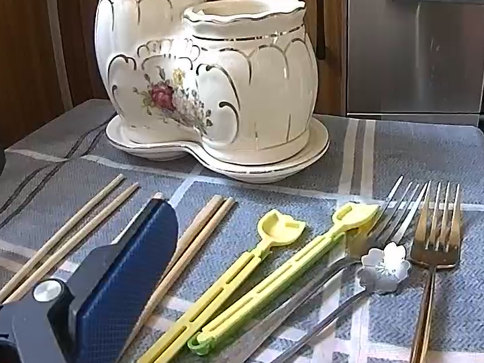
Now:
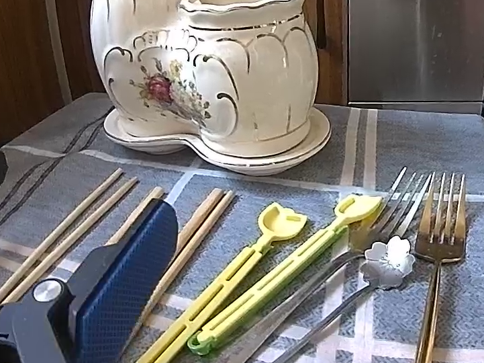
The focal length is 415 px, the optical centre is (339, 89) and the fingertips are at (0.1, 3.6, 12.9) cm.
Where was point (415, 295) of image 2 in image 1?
[410, 300]
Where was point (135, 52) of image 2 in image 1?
[139, 60]
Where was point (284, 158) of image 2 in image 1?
[284, 166]
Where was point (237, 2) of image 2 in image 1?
[239, 13]
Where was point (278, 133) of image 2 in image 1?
[278, 142]
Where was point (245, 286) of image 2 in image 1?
[244, 289]
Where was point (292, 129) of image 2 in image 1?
[291, 138]
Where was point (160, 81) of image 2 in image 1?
[163, 88]
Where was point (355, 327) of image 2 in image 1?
[351, 330]
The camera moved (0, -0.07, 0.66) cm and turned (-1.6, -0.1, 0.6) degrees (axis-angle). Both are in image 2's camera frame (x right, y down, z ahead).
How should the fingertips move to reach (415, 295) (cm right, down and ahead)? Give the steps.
Match in image 1: (410, 300)
Lens distortion: too large to triangulate
Depth: about 17.5 cm
Right of the camera: about 3.6 cm
Down from the camera: about 9.7 cm
Offset = (right, down, depth) - fingertips = (3.6, 9.7, 17.5) - (0.1, 3.6, 12.9) = (3.5, 6.1, 4.6) cm
Is that point where the fingertips would close? no
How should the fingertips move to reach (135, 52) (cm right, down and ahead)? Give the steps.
Match in image 1: (139, 60)
Lens distortion: too large to triangulate
Depth: about 24.6 cm
Right of the camera: about -13.2 cm
Down from the camera: about -2.4 cm
Offset = (right, down, depth) - fingertips = (-13.2, -2.4, 24.6) - (0.1, 3.6, 12.9) = (-13.3, -6.0, 11.7) cm
Is that point where the fingertips would close? no
